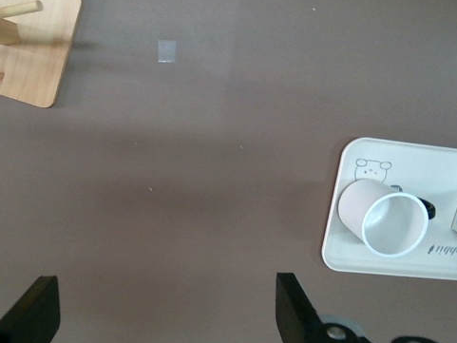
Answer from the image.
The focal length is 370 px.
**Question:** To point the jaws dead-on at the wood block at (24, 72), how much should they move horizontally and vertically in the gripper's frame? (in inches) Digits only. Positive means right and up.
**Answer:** [-8.5, 5.0]

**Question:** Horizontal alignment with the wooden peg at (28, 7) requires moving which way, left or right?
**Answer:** left

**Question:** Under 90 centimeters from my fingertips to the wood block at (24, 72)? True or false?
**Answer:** true

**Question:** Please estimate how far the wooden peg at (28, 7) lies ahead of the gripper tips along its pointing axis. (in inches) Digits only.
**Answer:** 6.4

